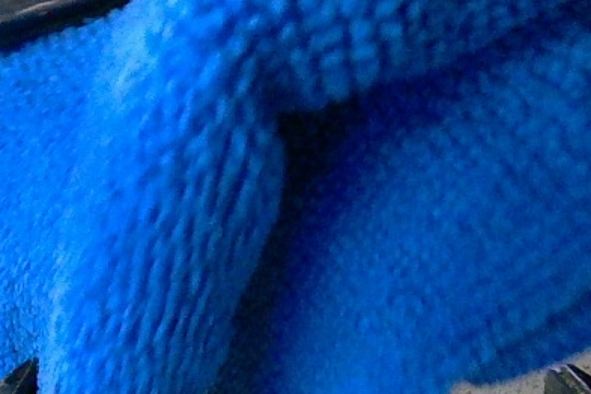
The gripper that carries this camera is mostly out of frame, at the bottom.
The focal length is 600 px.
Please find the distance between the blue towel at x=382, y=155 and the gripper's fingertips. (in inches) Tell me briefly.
About 2.0 in straight-line.

